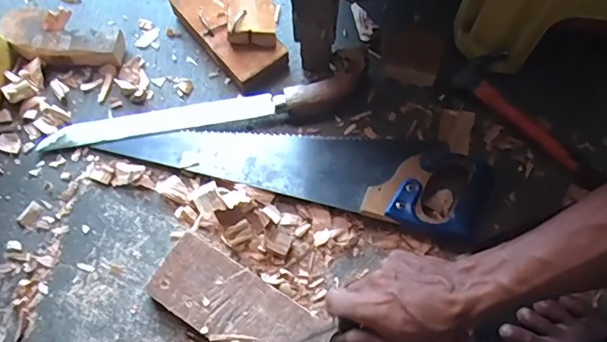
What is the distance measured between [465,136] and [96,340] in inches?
19.40

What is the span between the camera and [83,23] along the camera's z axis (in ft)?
2.215

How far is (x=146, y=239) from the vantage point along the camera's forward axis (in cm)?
59.2

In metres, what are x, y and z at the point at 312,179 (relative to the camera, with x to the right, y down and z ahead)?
(0.011, 0.011, 0.598)

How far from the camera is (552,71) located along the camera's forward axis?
669mm

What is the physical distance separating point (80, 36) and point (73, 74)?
54 millimetres

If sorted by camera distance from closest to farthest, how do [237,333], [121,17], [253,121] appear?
[237,333] < [253,121] < [121,17]

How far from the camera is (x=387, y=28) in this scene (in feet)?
2.237

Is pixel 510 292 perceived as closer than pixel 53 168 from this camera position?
Yes

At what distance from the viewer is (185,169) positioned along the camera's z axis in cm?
61.1

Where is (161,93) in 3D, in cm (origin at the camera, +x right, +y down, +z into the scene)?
(-19.0, -10.4, 66.2)

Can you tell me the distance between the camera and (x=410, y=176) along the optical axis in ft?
1.919

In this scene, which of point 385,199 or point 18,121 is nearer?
point 385,199

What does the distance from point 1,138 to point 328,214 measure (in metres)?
0.435

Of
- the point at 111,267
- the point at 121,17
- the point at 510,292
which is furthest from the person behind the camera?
the point at 121,17

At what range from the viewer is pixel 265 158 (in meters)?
0.610

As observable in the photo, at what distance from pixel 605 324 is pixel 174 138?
1.737 ft

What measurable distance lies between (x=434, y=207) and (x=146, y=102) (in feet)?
1.299

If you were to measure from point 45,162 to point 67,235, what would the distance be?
104mm

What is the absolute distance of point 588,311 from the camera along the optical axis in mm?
535

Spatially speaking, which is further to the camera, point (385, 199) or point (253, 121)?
point (253, 121)

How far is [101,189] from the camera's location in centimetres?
61.4

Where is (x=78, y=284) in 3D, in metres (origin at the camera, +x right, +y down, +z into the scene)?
(-0.261, 0.132, 0.574)
